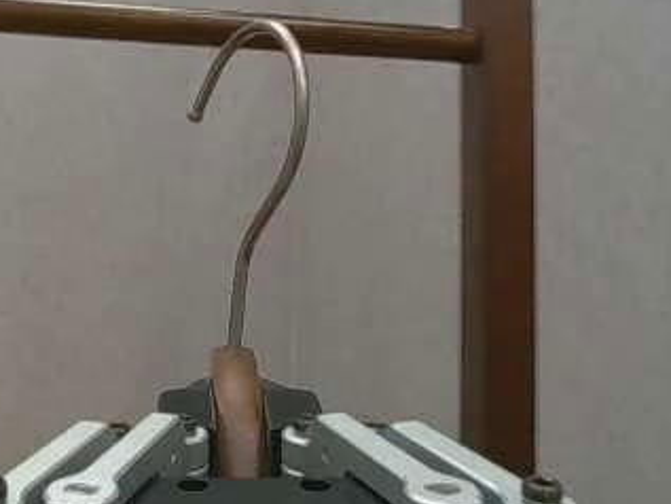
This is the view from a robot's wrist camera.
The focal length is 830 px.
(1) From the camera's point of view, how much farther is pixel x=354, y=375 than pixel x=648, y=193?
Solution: About 0.31 m.
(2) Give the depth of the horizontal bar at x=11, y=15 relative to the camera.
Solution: About 0.48 m.
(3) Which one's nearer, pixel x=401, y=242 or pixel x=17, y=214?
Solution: Pixel x=401, y=242.
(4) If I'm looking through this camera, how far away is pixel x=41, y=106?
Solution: About 1.50 m.
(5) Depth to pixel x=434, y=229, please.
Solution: About 1.24 m.
